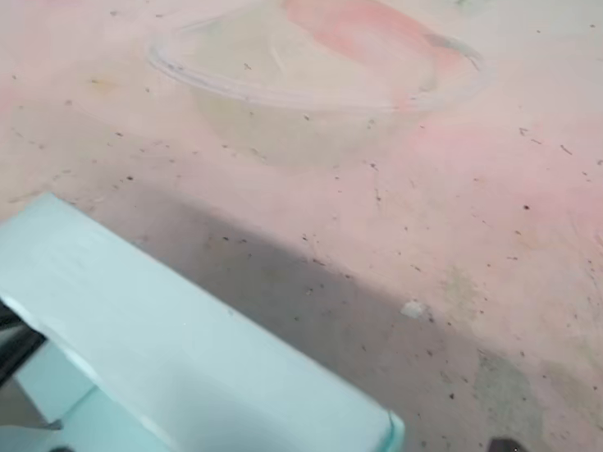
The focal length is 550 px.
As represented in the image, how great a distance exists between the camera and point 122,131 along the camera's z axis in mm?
407

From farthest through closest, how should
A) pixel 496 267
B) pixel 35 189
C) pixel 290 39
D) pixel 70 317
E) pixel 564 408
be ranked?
pixel 290 39 → pixel 35 189 → pixel 496 267 → pixel 564 408 → pixel 70 317

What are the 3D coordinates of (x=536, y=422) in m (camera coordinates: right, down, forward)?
(0.121, 0.093, 0.309)

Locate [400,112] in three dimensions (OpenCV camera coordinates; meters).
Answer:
(0.074, -0.081, 0.419)

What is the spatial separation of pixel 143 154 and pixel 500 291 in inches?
9.92

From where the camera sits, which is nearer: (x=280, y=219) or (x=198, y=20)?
(x=280, y=219)

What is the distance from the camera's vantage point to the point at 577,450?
0.303 meters

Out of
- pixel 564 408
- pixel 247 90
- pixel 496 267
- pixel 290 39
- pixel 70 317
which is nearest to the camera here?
pixel 70 317

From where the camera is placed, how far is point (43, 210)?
19.6 centimetres

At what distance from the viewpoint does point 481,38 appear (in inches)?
18.14

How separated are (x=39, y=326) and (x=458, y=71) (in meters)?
0.371

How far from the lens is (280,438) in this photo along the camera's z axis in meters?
0.140

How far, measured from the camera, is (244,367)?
0.152m

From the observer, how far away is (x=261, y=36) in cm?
46.3

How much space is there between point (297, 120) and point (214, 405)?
11.55 inches

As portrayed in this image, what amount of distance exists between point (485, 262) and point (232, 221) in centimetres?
16.1

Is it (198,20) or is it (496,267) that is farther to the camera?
(198,20)

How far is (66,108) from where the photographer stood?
419 mm

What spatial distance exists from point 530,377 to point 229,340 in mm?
222

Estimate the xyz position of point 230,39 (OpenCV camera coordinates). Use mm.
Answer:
(-61, -151, 461)

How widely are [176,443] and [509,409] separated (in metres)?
0.223

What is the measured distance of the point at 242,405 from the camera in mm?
146

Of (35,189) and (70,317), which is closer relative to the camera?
(70,317)
